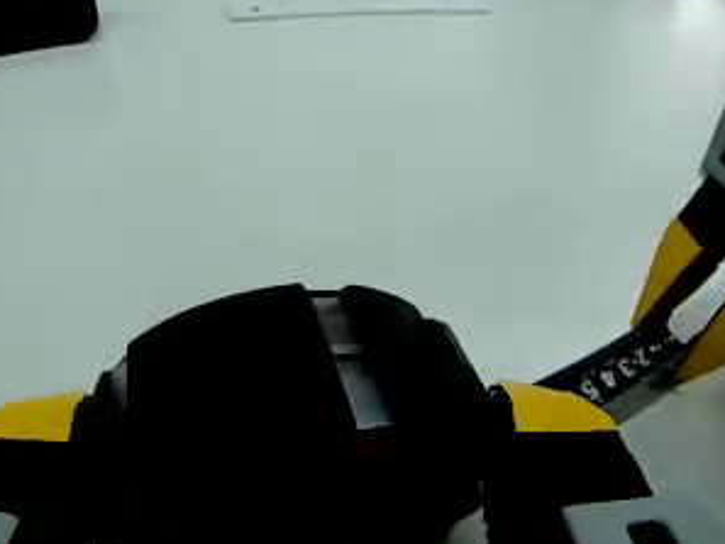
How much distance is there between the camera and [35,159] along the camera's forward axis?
252 millimetres

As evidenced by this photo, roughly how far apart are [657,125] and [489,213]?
22.9 cm

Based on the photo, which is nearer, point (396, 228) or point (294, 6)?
point (396, 228)

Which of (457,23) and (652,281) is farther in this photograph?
(457,23)

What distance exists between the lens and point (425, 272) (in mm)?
229

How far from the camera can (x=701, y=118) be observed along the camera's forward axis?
1.310ft

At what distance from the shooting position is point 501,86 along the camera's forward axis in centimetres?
38.7

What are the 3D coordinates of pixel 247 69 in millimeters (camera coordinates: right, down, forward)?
(-87, -154, 366)

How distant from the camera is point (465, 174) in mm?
288

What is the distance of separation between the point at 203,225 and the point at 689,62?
628mm

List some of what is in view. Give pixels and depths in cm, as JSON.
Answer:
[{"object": "black tape measure case", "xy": [289, 423], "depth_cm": 8.4}]

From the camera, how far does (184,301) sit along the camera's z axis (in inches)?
7.90

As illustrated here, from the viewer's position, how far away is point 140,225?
0.228 meters

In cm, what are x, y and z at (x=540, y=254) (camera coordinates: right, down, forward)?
(8.8, -0.6, 24.5)

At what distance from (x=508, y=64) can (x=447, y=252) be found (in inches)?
10.68

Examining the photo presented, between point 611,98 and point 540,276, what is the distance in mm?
261

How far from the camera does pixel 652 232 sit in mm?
265

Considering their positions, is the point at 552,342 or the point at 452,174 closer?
the point at 552,342
